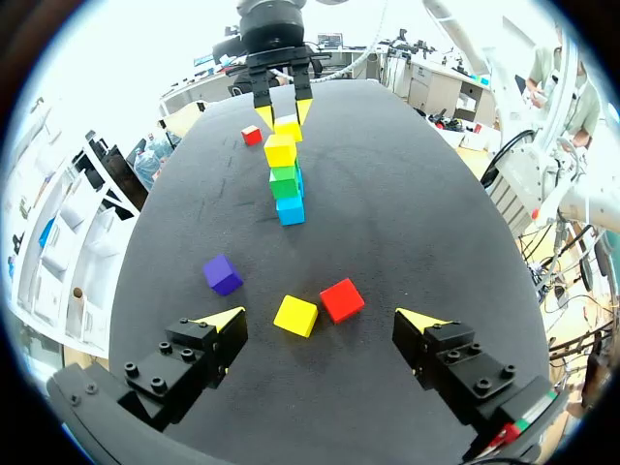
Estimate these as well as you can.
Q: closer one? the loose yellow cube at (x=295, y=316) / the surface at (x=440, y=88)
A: the loose yellow cube at (x=295, y=316)
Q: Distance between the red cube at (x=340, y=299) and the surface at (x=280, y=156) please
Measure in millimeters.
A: 166 millimeters
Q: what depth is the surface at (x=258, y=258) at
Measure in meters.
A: 0.236 meters
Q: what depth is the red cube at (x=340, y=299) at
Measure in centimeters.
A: 17.8 centimeters
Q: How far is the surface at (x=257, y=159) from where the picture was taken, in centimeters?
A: 34.6 centimeters
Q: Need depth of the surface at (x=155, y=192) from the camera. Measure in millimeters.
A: 335 millimeters
